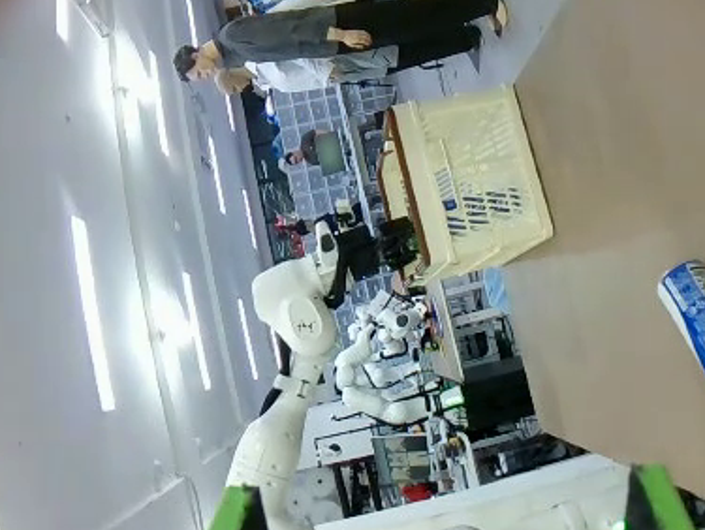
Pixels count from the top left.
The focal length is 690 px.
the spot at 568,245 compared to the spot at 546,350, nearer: spot at 568,245
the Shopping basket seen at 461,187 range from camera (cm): 101
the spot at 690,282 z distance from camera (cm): 56
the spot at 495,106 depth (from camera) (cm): 104
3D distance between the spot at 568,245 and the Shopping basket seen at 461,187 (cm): 22
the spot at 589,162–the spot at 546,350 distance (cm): 52
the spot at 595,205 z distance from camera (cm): 93
